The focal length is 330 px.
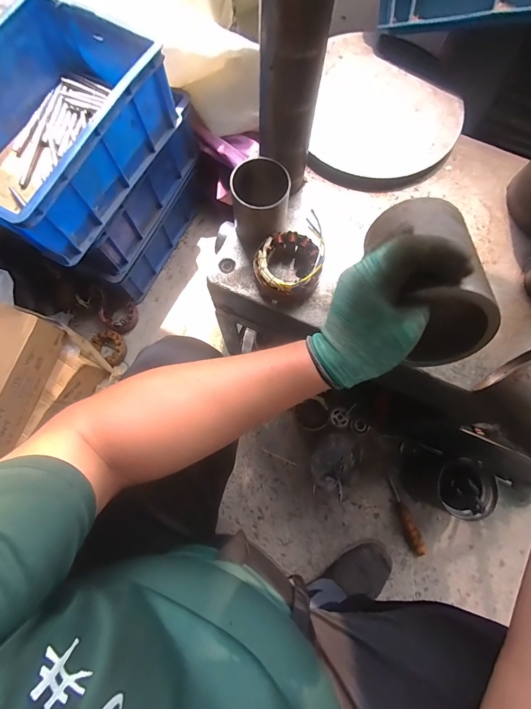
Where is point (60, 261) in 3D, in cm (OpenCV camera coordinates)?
(-37.3, -16.9, 60.8)

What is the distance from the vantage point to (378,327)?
27.2cm

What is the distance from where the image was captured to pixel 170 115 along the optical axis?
66.4 centimetres

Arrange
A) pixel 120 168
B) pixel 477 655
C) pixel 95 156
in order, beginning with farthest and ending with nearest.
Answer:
pixel 120 168
pixel 95 156
pixel 477 655

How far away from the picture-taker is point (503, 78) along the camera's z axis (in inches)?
21.42

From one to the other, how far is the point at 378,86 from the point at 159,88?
1.269ft

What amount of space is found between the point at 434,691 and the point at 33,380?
2.685ft

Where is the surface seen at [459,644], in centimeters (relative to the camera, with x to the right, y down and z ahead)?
(22.0, 32.8, 37.9)

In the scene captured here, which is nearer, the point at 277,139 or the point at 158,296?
the point at 277,139

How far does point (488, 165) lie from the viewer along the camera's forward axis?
0.499 meters

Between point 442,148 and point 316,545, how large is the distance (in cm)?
80.8

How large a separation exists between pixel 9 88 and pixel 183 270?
1.544 ft

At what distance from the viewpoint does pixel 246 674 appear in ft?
0.851

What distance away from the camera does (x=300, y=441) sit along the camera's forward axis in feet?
2.741

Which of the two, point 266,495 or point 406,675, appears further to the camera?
point 266,495

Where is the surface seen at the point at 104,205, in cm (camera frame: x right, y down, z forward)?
(-30.3, -27.9, 62.7)

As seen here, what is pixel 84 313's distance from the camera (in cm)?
86.0

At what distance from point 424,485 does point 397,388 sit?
0.788ft

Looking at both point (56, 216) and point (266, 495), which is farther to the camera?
point (266, 495)

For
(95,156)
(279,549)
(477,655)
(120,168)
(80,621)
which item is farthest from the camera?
(279,549)

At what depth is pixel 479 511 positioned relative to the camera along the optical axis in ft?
2.164

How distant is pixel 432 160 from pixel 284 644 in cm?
62.0

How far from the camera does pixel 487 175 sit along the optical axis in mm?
494
